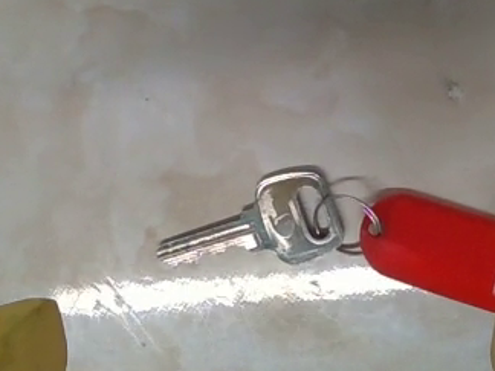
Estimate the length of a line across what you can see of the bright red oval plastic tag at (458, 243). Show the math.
Real size ≈ 2.2 cm
Edge pixels: (443, 294), (469, 210)
Apparent size = √((469 − 443)² + (294 − 210)²) = 88 px
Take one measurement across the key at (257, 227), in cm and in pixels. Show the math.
Real size ≈ 5.2 cm
Edge pixels: (165, 262), (334, 200)
Apparent size = √((334 − 165)² + (262 − 200)²) = 180 px
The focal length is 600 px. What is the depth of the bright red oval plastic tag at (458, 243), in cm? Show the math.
Distance = focal length × real size / apparent size = 600 × 2.2 / 88 = 15.0 cm
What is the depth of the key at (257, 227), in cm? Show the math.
Distance = focal length × real size / apparent size = 600 × 5.2 / 180 = 17.3 cm
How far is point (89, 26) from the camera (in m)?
0.164
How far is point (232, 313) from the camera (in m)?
0.171
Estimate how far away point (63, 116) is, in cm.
17.0
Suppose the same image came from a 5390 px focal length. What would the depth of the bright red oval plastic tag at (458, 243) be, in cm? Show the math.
Distance = focal length × real size / apparent size = 5390 × 2.2 / 88 = 134.8 cm
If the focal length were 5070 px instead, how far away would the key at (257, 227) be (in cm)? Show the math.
Distance = focal length × real size / apparent size = 5070 × 5.2 / 180 = 146.5 cm
